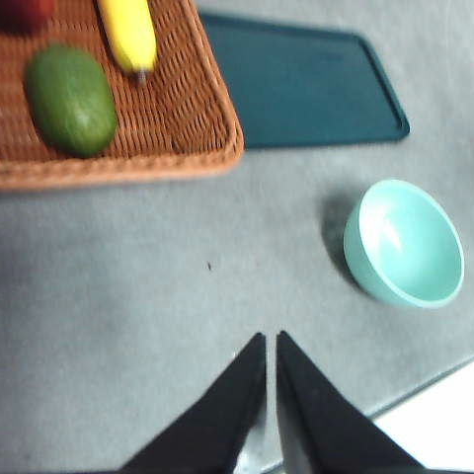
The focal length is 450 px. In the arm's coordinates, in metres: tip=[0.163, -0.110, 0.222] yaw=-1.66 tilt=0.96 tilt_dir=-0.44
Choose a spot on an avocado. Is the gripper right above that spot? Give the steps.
Avocado: pixel (72, 100)
Where the gripper would land: (133, 431)
Error right in the picture ≈ -0.079 m
Error up in the picture ≈ 0.185 m
Picture right, in the arm's axes = (cos(yaw), sin(yaw)) = (cos(-1.66), sin(-1.66)) = (-0.089, -0.996)
Picture up, in the arm's axes = (-sin(yaw), cos(yaw)) = (0.996, -0.089)
Move = error right · picture right + error up · picture up = -0.079 · (-0.089, -0.996) + 0.185 · (0.996, -0.089) = (0.191, 0.062) m
New position = tip + move = (0.163, -0.110) + (0.191, 0.062) = (0.354, -0.048) m
Distance to move = √(0.191² + 0.062²) = 0.201 m
Lined up (within 0.02 m)? 0.201 ≥ 0.02, so no
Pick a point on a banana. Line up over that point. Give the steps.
Banana: pixel (129, 35)
Where the gripper would land: (133, 431)
Error right in the picture ≈ -0.055 m
Error up in the picture ≈ 0.276 m
Picture right, in the arm's axes = (cos(yaw), sin(yaw)) = (cos(-1.66), sin(-1.66)) = (-0.089, -0.996)
Picture up, in the arm's axes = (-sin(yaw), cos(yaw)) = (0.996, -0.089)
Move = error right · picture right + error up · picture up = -0.055 · (-0.089, -0.996) + 0.276 · (0.996, -0.089) = (0.280, 0.030) m
New position = tip + move = (0.163, -0.110) + (0.280, 0.030) = (0.443, -0.080) m
Distance to move = √(0.280² + 0.030²) = 0.282 m
Lined up already (within 0.02 m)? 0.282 ≥ 0.02, so no
